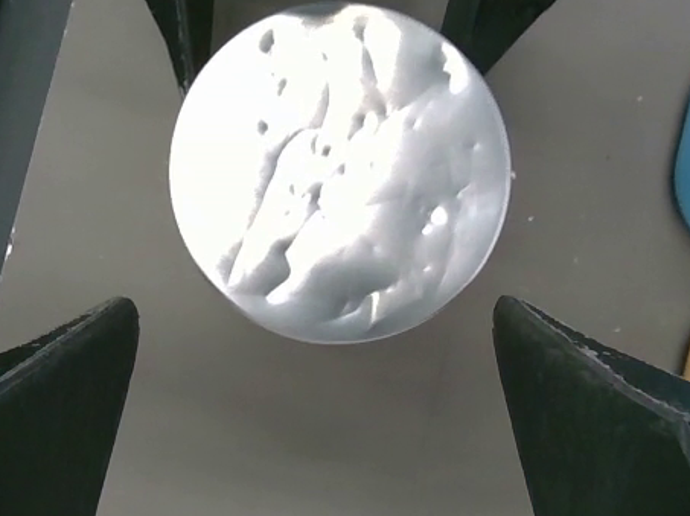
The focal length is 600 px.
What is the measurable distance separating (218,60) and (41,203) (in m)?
0.129

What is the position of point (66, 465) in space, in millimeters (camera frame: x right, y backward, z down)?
(-51, -108, 38)

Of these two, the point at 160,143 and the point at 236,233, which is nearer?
the point at 236,233

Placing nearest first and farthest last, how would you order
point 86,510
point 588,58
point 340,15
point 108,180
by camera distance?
point 86,510
point 340,15
point 108,180
point 588,58

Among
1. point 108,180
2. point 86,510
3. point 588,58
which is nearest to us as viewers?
point 86,510

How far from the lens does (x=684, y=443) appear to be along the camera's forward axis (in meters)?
0.075

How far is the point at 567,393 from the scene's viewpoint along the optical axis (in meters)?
0.109

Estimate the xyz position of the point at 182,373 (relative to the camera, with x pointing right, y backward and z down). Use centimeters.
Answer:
(-6.5, -23.8, 4.6)

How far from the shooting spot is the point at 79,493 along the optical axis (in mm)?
115

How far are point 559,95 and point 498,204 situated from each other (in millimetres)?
129

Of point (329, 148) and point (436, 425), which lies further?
point (436, 425)

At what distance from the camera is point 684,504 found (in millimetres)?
75

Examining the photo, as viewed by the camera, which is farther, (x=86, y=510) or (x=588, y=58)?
(x=588, y=58)

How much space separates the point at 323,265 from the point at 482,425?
140 mm

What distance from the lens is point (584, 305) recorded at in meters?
0.255

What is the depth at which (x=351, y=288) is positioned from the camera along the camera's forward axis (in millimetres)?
146

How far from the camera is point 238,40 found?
0.143 metres

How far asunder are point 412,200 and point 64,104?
16.3 cm

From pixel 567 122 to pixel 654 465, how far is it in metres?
0.200

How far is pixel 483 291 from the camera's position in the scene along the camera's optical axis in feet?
0.822

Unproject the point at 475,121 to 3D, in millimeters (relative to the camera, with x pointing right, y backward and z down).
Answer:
(32, -147, -34)

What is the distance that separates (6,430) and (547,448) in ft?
0.312

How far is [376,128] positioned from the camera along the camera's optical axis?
142 mm
